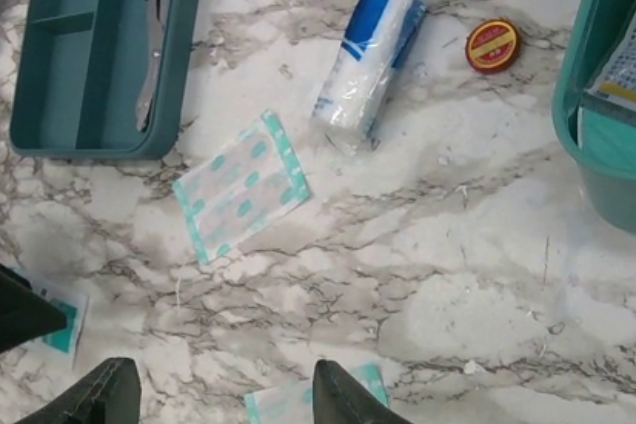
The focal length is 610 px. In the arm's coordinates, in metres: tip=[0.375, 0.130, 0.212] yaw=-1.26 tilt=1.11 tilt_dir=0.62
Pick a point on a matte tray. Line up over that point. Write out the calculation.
Matte tray: at (85, 43)
Spot straight below the gripper: (438, 375)
Offset right in the image: about -0.256 m
Offset up in the image: about 0.266 m
Image right, in the arm's axes = (cos(yaw), sin(yaw)) = (cos(-1.26), sin(-1.26)) = (0.306, -0.952)
Image up, in the arm's axes = (-sin(yaw), cos(yaw)) = (0.952, 0.306)
Move = offset right * image right + offset up * image up = -0.256 * (0.306, -0.952) + 0.266 * (0.952, 0.306) = (0.175, 0.325) m
New position = tip + move = (0.375, 0.130) + (0.175, 0.325) = (0.550, 0.455) m
Length of the move = sqrt(0.175^2 + 0.325^2) = 0.369 m
Lined up before moving (within 0.02 m)? 0.369 >= 0.02, so no
